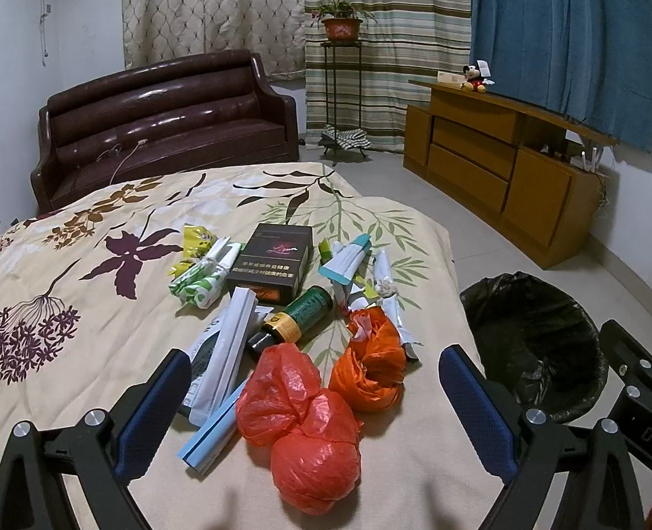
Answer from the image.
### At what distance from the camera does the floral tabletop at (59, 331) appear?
~20.1 cm

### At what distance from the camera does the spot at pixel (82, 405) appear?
~14.9 cm

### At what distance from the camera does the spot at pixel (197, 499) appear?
~11.7 cm

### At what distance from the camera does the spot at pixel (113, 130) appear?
~170.3 cm

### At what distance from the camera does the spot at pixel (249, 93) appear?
~222.5 cm

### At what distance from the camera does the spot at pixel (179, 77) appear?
~189.3 cm

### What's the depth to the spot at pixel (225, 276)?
~24.9 cm

